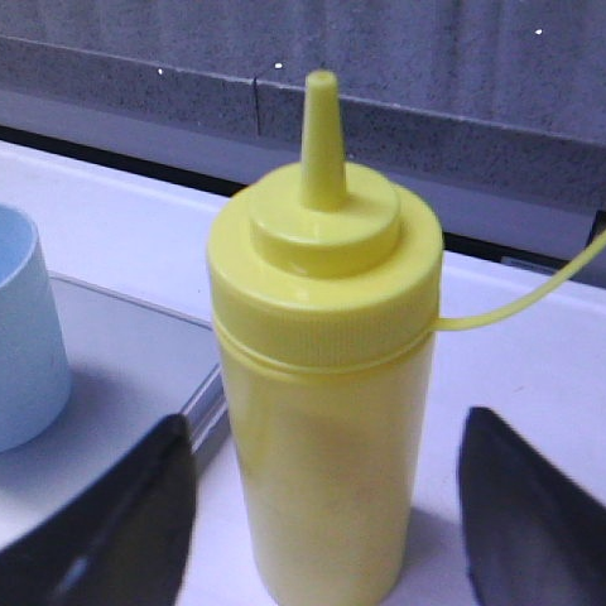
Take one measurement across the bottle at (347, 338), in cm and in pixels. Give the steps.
Actual span ≈ 6.3 cm
Endpoints: (222, 361), (454, 319)
Span in pixels = √((454 − 222)² + (361 − 319)²) = 236 px
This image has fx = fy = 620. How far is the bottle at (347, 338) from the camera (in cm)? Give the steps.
Depth = focal length × actual span / span in pixels = 620 × 6.3 / 236 = 16.6 cm
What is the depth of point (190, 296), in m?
0.389
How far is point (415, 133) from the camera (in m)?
0.379
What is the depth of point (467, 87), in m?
0.396
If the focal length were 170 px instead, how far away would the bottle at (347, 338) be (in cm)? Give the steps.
Depth = focal length × actual span / span in pixels = 170 × 6.3 / 236 = 4.5 cm
